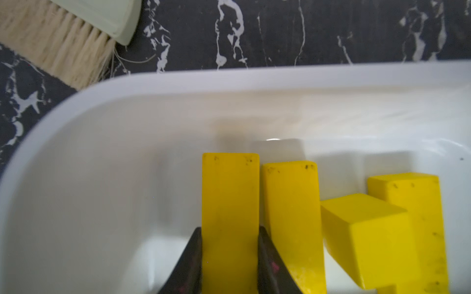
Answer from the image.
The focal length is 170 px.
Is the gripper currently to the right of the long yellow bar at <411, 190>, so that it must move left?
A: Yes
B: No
B

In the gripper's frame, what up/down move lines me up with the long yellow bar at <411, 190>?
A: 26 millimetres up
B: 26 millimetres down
A

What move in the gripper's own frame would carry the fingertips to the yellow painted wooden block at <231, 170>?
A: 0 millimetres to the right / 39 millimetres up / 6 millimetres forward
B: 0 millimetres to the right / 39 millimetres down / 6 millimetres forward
A

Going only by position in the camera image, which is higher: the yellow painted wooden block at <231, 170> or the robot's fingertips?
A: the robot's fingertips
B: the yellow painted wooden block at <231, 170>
B

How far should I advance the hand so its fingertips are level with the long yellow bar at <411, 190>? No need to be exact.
7 millimetres.

